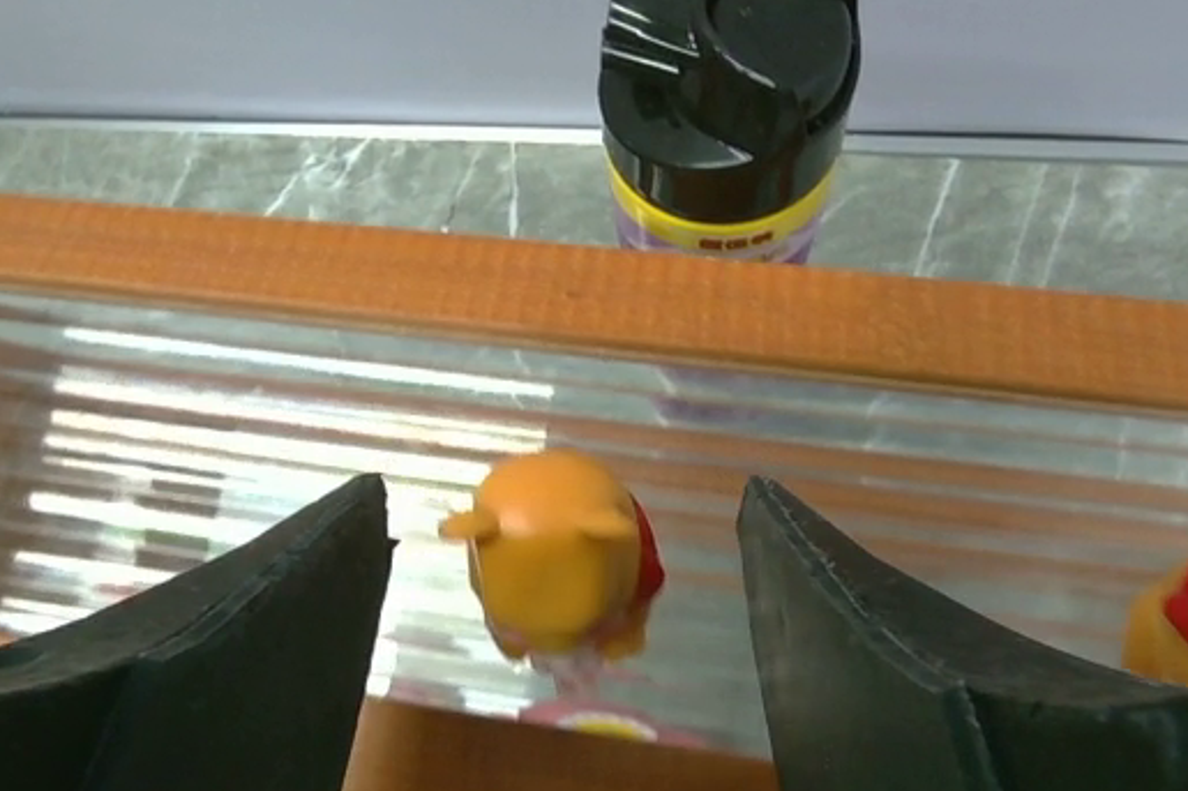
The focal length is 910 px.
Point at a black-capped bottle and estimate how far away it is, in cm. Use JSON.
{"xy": [730, 58], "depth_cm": 19.4}
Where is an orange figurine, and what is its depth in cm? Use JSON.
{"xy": [559, 559], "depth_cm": 11.2}
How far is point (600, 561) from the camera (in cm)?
11.4
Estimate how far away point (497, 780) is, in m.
0.145
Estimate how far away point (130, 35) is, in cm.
47.8
